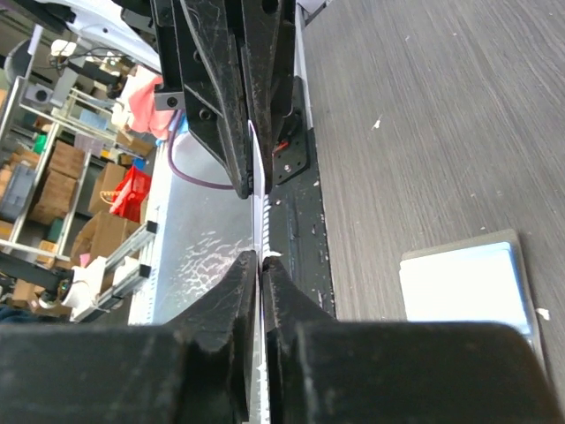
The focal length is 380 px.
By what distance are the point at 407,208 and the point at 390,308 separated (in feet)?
0.348

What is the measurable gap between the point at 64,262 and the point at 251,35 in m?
3.703

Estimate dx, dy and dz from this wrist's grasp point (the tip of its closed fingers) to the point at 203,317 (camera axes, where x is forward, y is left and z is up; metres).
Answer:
(-0.063, 0.008, -0.004)

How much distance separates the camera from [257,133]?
0.153 m

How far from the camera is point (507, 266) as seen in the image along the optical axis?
29.6 cm

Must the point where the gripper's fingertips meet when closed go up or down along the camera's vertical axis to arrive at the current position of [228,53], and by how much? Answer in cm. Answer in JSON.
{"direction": "up", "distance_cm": 8.5}

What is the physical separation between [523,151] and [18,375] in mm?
389

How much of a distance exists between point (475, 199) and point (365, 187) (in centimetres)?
13.2

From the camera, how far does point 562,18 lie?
0.354 metres

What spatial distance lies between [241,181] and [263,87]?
0.040 meters

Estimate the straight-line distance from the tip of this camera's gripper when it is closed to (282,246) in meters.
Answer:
0.382

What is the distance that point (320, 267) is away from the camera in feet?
1.540

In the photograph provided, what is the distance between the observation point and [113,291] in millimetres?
915

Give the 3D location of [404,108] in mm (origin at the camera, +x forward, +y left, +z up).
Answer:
(458, -144, 122)

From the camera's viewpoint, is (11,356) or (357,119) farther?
(357,119)

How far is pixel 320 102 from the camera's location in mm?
592

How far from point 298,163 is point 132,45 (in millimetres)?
268

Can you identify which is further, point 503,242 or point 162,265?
point 162,265

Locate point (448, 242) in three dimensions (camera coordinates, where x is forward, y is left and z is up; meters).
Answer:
(0.359, -0.154, -0.028)

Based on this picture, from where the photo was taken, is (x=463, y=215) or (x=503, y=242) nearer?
(x=503, y=242)

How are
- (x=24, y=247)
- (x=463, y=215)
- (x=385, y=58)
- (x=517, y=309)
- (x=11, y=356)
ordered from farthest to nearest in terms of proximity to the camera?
(x=24, y=247) > (x=385, y=58) > (x=463, y=215) > (x=517, y=309) > (x=11, y=356)

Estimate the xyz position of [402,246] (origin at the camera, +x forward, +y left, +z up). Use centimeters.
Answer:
(39.4, -12.2, -3.5)

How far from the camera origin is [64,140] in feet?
13.352

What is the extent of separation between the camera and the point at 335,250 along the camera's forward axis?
462 mm

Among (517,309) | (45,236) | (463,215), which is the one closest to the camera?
(517,309)

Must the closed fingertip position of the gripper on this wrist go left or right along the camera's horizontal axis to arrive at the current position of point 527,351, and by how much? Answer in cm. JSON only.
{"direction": "right", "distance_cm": 3.1}

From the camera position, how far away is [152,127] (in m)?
1.069
